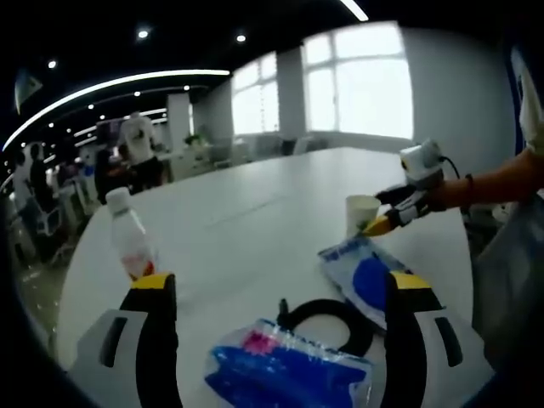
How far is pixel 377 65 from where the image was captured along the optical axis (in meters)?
1.60

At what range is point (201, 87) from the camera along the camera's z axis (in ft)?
14.00

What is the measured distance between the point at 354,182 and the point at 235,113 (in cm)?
428.3

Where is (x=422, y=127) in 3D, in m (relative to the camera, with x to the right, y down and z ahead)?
(1.688, -0.838, 1.501)

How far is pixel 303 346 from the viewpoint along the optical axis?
0.417ft

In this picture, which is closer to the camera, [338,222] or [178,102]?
[338,222]

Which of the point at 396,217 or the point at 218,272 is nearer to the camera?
the point at 396,217

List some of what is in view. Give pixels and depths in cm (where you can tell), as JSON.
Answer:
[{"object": "clear plastic water bottle", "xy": [130, 234]}, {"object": "black cable coil", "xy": [326, 322]}, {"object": "white worktop", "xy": [255, 221], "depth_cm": 43.4}, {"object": "blue plastic pouch", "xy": [285, 370]}]

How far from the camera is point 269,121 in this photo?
3379 millimetres

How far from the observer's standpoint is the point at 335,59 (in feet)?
6.50

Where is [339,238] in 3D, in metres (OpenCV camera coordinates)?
(0.122, 0.080, 0.348)

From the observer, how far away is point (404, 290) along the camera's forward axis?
66 mm

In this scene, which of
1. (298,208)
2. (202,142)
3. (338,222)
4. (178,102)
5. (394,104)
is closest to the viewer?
(338,222)

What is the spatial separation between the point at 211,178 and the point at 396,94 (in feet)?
7.46

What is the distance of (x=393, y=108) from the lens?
171.4 cm

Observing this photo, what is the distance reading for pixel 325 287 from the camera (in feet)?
0.77

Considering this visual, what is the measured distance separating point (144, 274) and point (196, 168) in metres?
3.02

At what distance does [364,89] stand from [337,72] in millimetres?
509
